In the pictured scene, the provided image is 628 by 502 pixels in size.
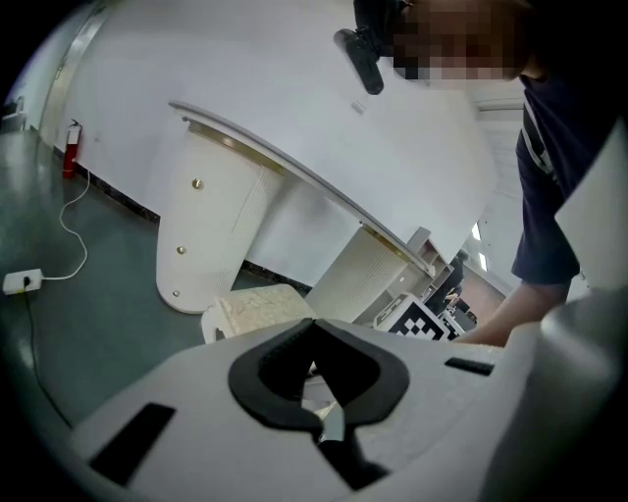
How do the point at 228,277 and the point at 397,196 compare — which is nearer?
the point at 228,277

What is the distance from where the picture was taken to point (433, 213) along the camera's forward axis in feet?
3.63

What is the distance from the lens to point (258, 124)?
2.100ft

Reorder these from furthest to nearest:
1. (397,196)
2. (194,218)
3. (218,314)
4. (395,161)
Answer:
(397,196) > (395,161) > (194,218) > (218,314)

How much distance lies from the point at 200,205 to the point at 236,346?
0.42 metres

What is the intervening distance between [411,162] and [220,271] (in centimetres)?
133.2

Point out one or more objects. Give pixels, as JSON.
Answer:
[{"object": "white power strip", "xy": [22, 280]}, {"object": "red extinguisher", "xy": [70, 158]}]

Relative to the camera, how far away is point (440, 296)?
6.960 feet

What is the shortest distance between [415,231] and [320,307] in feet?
3.53

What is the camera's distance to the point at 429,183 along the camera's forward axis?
3.181 ft

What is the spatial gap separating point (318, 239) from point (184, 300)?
827mm

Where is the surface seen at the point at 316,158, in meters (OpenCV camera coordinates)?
(0.012, -0.526, 0.786)

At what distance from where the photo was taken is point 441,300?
2.21m

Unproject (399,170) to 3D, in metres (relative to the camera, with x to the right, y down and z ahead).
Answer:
(0.605, -0.554, 0.891)

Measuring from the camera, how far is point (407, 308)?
13.5 cm

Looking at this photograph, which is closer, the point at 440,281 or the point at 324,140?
the point at 324,140

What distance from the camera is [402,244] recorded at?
1.485 feet

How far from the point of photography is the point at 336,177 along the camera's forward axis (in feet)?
2.82
